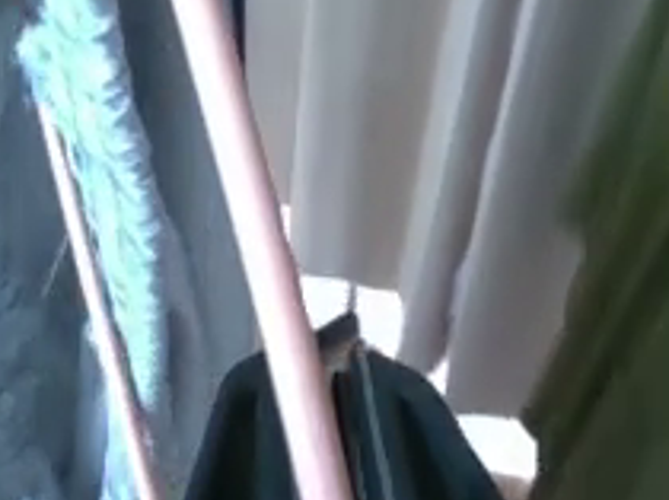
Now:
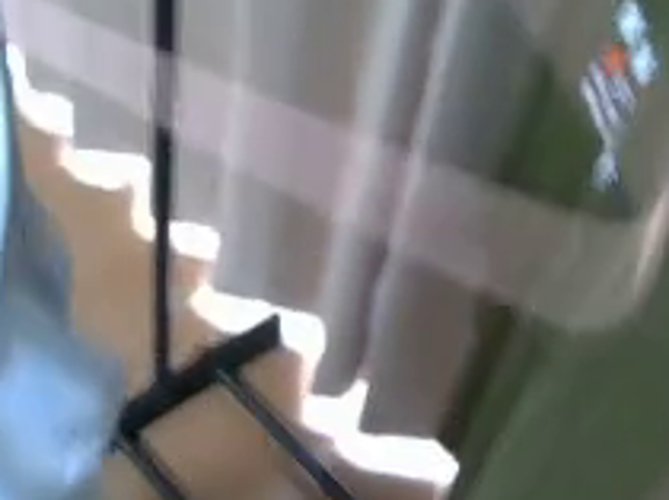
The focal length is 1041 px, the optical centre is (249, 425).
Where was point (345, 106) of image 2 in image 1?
[422, 88]
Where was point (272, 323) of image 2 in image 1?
[350, 316]
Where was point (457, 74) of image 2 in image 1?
[538, 59]
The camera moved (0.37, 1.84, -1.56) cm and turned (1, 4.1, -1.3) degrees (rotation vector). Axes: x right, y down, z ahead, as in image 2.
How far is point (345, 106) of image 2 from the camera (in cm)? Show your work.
In image 1: (422, 88)
Lens distortion: small
With the camera's turn undone = (422, 88) rotated by (-1, -4.1, 1.3) degrees = (353, 114)
Shift in x = 353 - 345 = 8 px, too small to triangulate
Estimated depth ≈ 95.3 cm
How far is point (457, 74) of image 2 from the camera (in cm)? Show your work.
In image 1: (538, 59)
Lens distortion: small
With the camera's turn undone = (538, 59) rotated by (-1, -4.1, 1.3) degrees = (466, 91)
Shift in y = 91 - 74 = 17 px
Pixels from centre = 91 - 425 = -334 px
Depth = (focal length · move down - pixels from centre · move ahead) / shift = (1041 · 1.84 - (-334) · (-1.56)) / 17 = (1915.44 - 521.04) / 17 = 1394.4 / 17 = 82.0 cm
